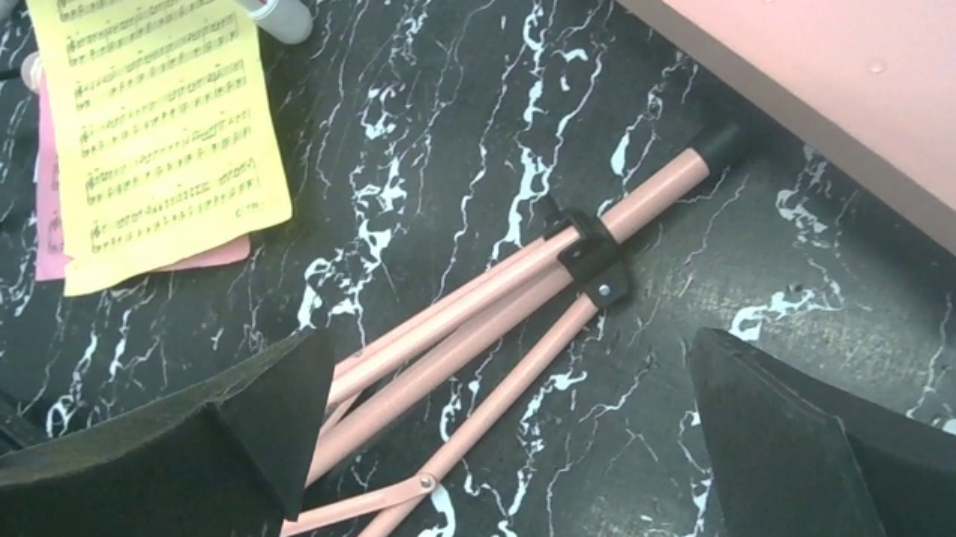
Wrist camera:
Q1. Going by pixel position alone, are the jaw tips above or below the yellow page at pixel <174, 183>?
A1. In the frame, the jaw tips are below the yellow page at pixel <174, 183>.

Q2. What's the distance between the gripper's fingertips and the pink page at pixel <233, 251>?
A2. Estimated at 39.5 cm.

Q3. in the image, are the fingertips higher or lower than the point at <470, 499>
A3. The fingertips are higher in the image.

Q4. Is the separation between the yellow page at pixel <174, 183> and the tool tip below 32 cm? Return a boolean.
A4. False

